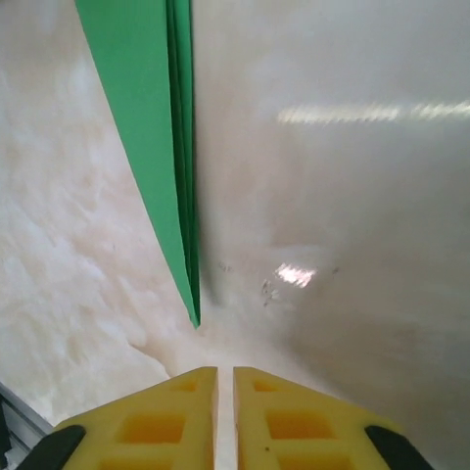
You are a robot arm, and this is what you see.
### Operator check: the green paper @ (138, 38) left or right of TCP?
Left

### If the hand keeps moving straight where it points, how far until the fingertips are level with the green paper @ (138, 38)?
4.9 cm

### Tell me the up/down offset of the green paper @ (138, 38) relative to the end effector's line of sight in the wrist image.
Up 7.6 cm

